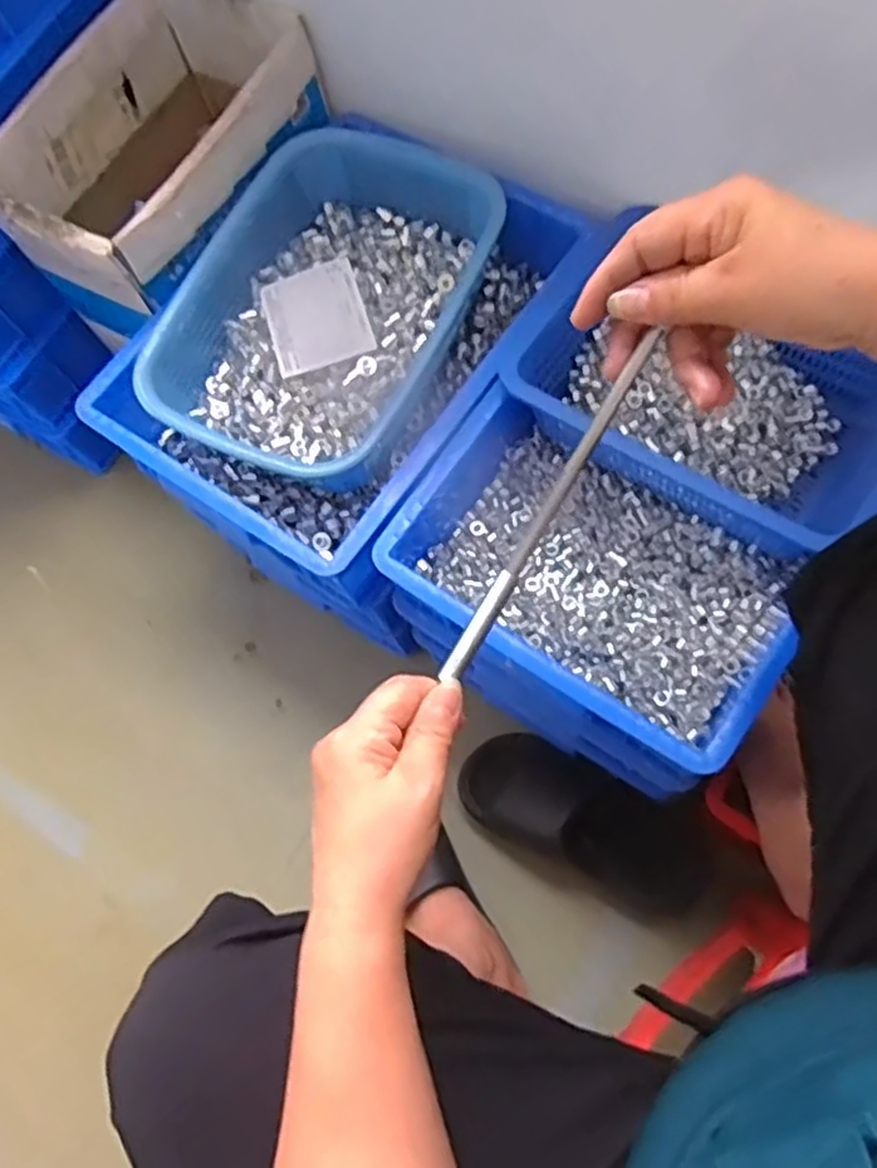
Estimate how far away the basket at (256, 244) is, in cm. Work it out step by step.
Edges: (405, 143), (241, 462)
Actual size ~ 33.3 cm
Size in pixels = sqrt((405 - 241)**2 + (462 - 143)**2) = 359 px
Focal length ~ 780 px
Depth = focal length * actual size / size in pixels = 780 * 33.3 / 359 = 72.4 cm
